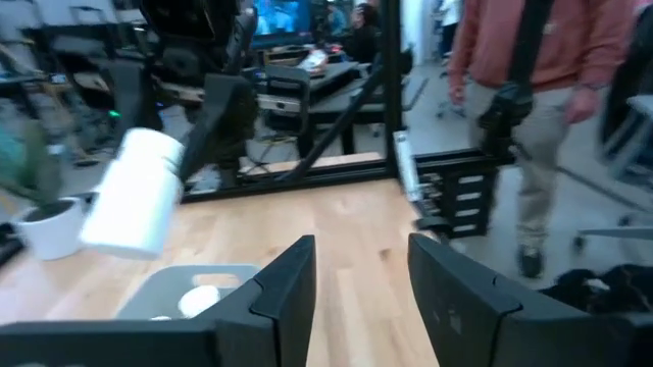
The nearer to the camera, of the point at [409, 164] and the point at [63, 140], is the point at [409, 164].
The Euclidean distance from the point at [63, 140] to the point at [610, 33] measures 5088 mm.
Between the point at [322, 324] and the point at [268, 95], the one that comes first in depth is the point at [268, 95].
